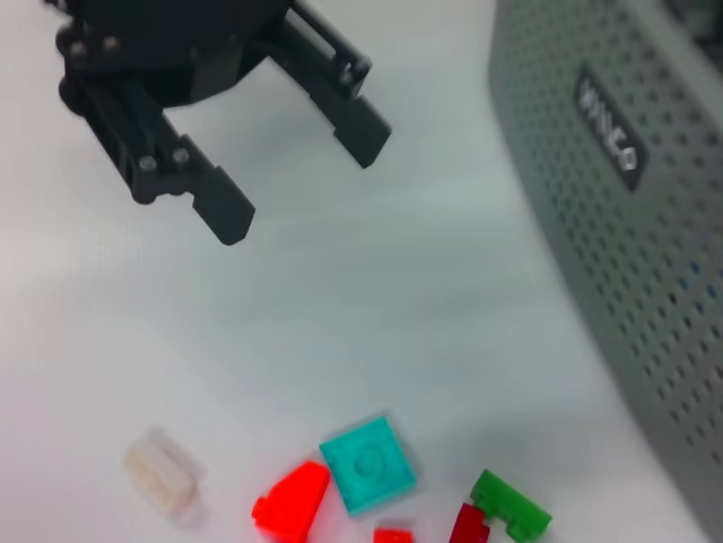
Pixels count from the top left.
What is the depth value of the bin wall at <634, 226>, in inches?
10.2 in.
Is the point at <211, 320> less than 6.7 in from the camera?
No.
Next, the distance between the teal block at <367, 464> and the bin wall at <634, 226>. [inches]
5.6 in.
Does the point at <625, 128> or the teal block at <367, 464> sit farther from the camera?
The teal block at <367, 464>.
depth of the point at <489, 287>
[inches]
13.4 in.
